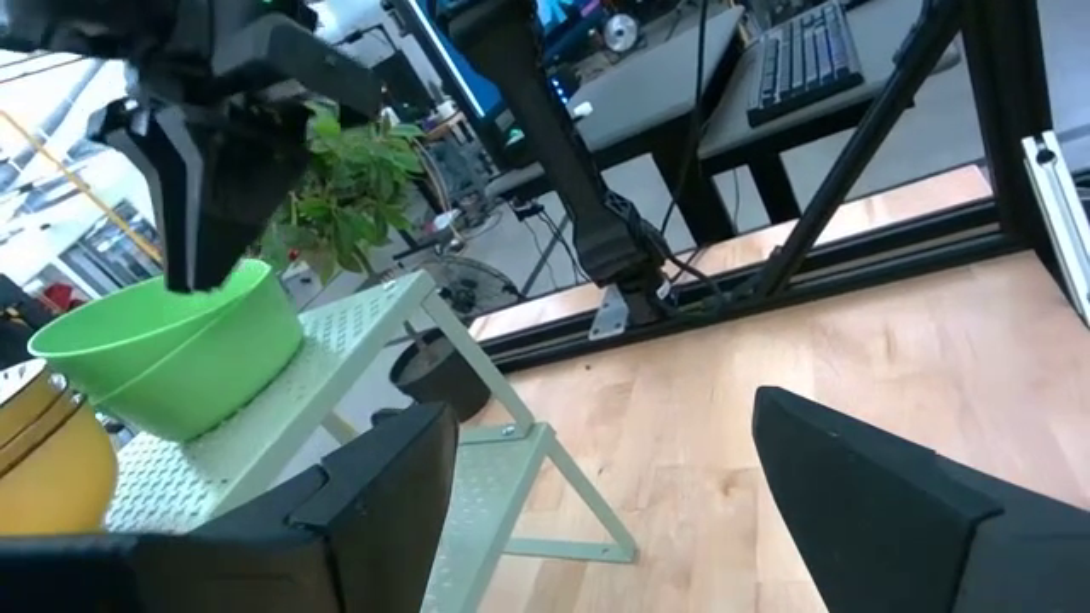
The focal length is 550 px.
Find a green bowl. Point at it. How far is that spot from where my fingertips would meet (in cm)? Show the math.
Where the fingertips would meet: at (600, 408), depth: about 11.0 cm
Green bowl: at (213, 373), depth: about 27.3 cm
Ahead = object depth - fingertip depth = 27.3 - 11.0 = 16.3 cm
Right of the fingertips: about -17.7 cm
Down from the fingertips: about 1.2 cm
Straight-line distance = sqrt(ahead^2 + right^2 + down^2) = sqrt(16.3^2 + (-17.7)^2 + 1.2^2) = 24.1 cm
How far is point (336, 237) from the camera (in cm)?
58.4
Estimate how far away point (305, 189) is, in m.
0.57
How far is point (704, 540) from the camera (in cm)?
41.7
